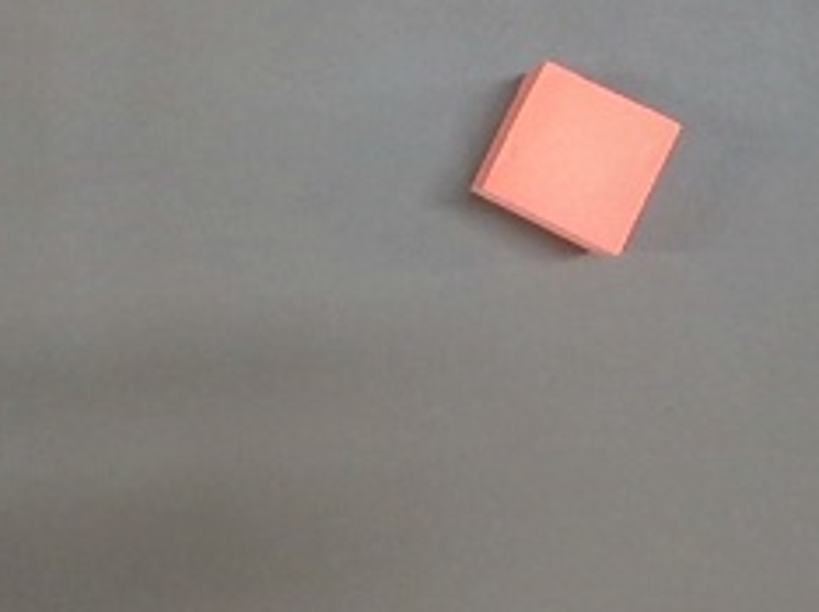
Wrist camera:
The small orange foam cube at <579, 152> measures 2.6 inches across.
